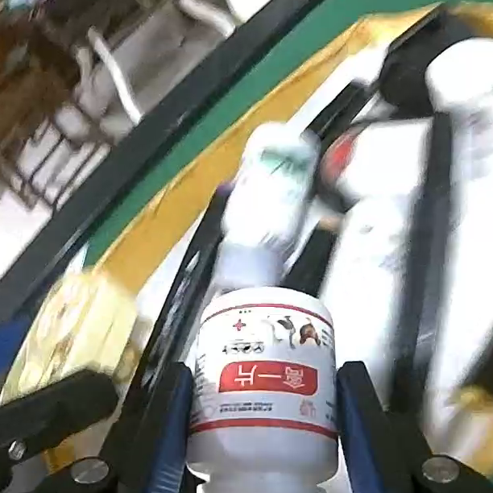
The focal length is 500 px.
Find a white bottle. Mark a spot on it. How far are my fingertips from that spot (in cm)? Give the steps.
Where the fingertips would meet: at (268, 381), depth ≈ 12.9 cm
White bottle: at (265, 419), depth ≈ 9.5 cm
Ahead = object depth - fingertip depth = 9.5 - 12.9 = -3.4 cm
Right of the fingertips ≈ -0.1 cm
Down from the fingertips ≈ -0.2 cm
Distance = √(ahead² + right² + down²) = √((-3.4)² + (-0.1)² + (-0.2)²) = 3.4 cm
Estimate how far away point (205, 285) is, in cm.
22.0
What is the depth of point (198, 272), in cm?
22.0
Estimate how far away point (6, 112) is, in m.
1.87
